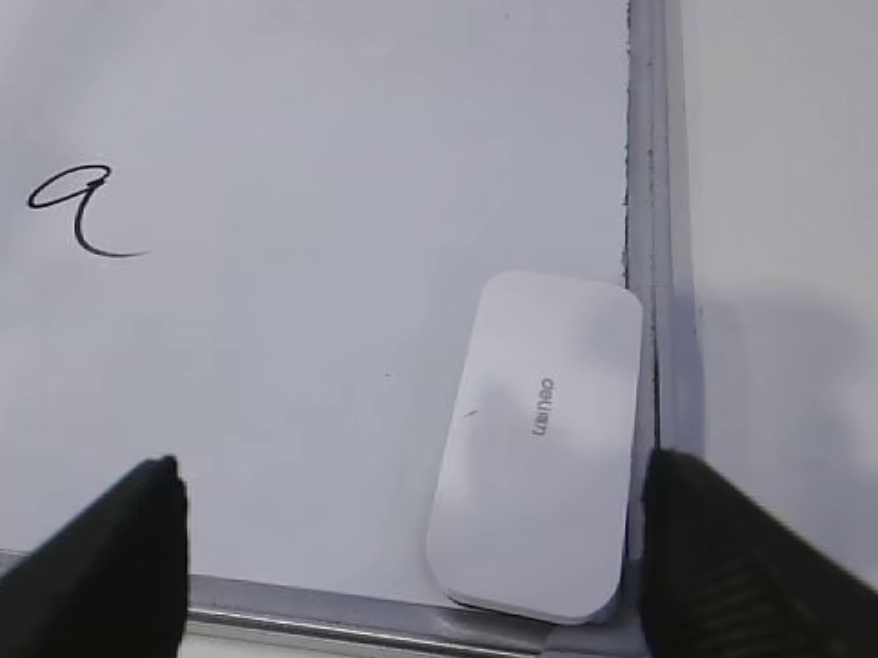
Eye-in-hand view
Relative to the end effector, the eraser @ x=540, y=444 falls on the right.
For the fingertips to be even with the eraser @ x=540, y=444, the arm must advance 15.9 cm.
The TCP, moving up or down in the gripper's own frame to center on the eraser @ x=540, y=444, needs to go 9.1 cm down.
